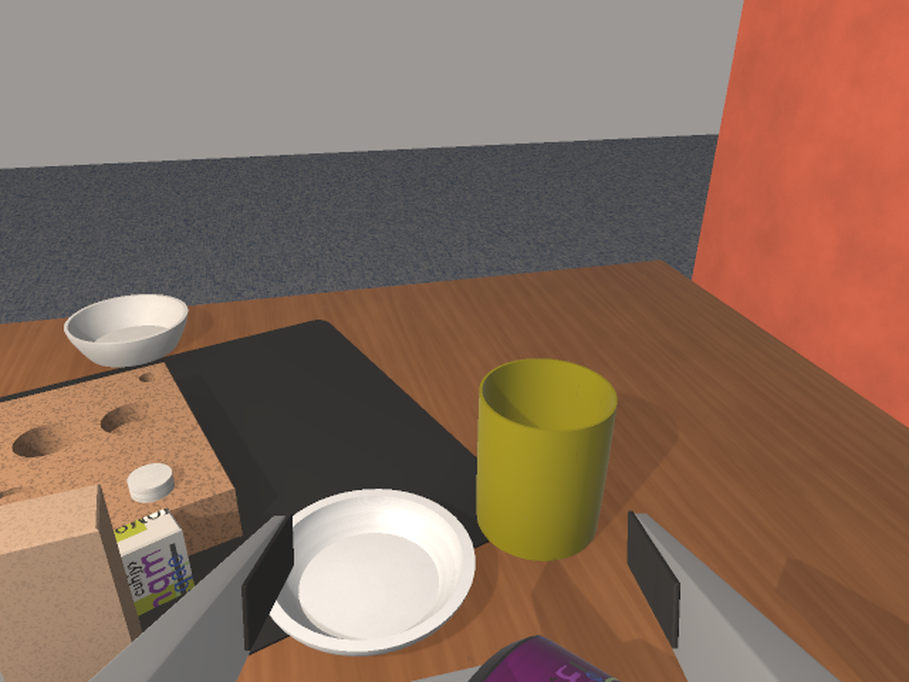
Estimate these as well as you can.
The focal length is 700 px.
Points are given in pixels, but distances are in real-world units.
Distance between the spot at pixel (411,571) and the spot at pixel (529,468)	71 mm
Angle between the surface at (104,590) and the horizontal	90°
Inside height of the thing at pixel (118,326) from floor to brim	21 mm
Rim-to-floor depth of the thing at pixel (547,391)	65 mm
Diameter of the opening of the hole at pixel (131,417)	30 mm
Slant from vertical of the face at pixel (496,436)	0°
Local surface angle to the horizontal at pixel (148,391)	0°
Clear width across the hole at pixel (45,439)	29 mm
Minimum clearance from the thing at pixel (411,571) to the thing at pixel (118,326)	205 mm
